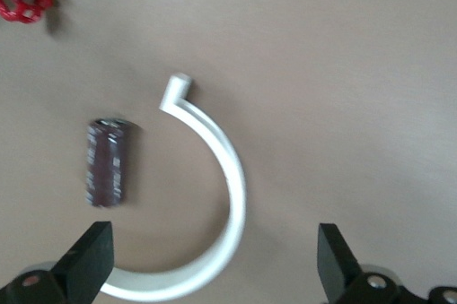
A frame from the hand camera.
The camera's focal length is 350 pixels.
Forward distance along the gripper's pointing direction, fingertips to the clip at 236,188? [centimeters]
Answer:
8.3 cm.
